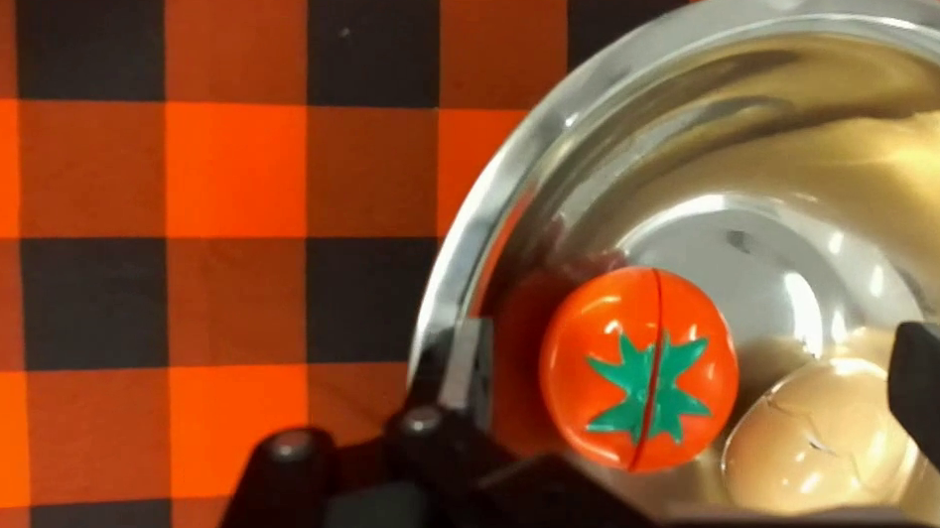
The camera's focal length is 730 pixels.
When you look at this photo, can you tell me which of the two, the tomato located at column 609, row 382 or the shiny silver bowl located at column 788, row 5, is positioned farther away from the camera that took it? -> The tomato.
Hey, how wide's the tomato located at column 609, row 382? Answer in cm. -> Around 5.6cm.
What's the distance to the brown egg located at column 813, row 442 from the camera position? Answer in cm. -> Around 21.8cm.
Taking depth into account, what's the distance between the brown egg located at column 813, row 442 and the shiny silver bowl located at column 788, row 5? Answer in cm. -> Around 12.6cm.
